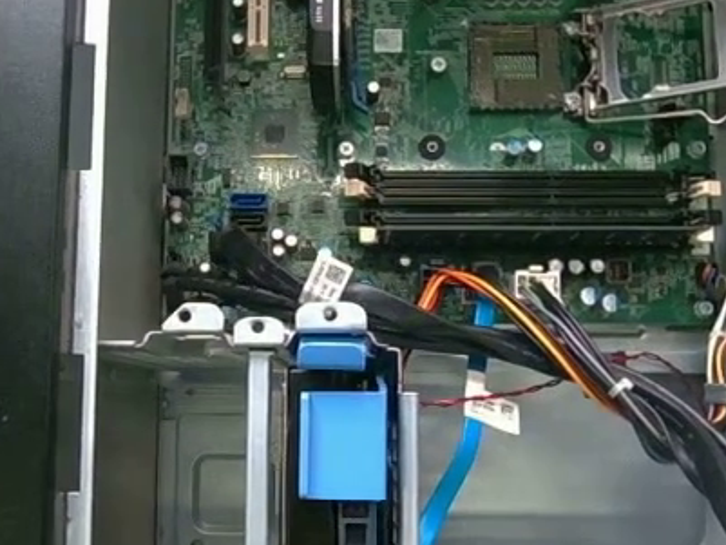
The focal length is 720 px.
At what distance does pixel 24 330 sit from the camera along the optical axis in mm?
158

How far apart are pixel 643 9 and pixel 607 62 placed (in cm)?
2.7

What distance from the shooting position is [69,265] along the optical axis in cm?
16.6

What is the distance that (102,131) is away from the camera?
174mm

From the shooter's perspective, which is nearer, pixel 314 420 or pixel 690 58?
pixel 314 420

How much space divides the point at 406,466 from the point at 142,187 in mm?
161

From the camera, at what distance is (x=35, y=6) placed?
0.562 feet

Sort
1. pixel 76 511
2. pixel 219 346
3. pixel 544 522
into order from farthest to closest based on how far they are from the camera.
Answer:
pixel 544 522 → pixel 219 346 → pixel 76 511

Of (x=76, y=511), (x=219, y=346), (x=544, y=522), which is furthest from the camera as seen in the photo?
(x=544, y=522)

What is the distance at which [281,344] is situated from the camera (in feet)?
0.579

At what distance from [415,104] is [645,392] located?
0.161 metres

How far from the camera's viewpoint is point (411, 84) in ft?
1.113

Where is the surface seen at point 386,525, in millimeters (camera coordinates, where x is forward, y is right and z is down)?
(177, 6, 64)

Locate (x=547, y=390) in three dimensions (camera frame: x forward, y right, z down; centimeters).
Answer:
(33.4, 8.5, 5.5)

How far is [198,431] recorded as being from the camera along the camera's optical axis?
0.321 m

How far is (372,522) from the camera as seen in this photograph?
174 mm

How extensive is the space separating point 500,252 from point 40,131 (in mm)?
206

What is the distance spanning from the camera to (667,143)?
1.093ft

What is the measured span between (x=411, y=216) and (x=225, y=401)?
11.8 centimetres

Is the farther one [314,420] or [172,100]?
[172,100]

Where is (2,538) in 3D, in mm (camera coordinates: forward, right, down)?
(149, -80, 59)

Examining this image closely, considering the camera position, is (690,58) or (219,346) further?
(690,58)
